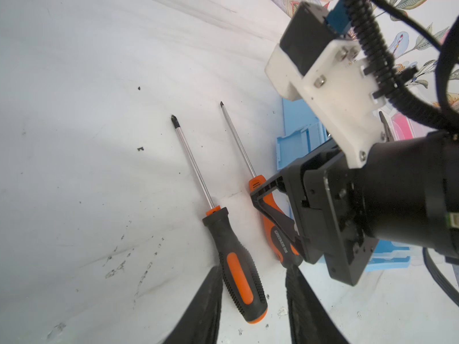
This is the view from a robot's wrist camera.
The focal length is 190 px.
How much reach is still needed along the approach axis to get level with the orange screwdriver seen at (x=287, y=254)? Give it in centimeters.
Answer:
8.1 cm forward.
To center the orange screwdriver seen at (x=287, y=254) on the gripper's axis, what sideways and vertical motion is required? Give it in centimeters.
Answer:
3.6 cm right and 8.1 cm down.
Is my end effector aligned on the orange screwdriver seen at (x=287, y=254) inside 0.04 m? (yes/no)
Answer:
No
